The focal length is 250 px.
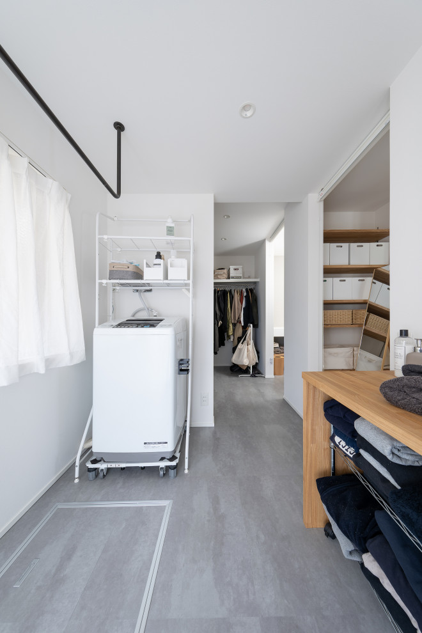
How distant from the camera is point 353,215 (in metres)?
3.05

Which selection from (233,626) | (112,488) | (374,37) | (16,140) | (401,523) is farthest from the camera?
(112,488)

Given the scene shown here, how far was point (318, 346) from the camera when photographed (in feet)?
7.95

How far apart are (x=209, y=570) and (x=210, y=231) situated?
2.33 metres

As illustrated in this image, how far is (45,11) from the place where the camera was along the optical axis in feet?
3.05

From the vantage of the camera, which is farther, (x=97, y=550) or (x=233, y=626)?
(x=97, y=550)

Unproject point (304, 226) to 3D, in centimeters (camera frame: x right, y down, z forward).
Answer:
(96, -92, 255)

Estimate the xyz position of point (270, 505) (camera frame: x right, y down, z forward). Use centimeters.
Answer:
(33, 105, 139)

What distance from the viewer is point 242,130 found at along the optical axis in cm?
155

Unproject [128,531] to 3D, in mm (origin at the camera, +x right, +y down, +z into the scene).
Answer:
(-403, 1054, 1221)

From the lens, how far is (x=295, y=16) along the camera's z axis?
37.0 inches

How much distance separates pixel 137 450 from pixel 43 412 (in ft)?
2.02

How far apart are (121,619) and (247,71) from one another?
2.26m

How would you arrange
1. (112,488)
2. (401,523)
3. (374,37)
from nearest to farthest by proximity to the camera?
(401,523) → (374,37) → (112,488)

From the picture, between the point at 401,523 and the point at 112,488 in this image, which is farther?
the point at 112,488

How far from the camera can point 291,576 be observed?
100 cm

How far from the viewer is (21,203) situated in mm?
1209

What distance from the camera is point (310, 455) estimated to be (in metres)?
1.23

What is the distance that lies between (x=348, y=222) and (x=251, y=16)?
8.58 feet

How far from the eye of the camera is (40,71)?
3.88ft

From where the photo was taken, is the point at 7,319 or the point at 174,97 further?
the point at 174,97

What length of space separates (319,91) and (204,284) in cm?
155

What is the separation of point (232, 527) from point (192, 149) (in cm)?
229
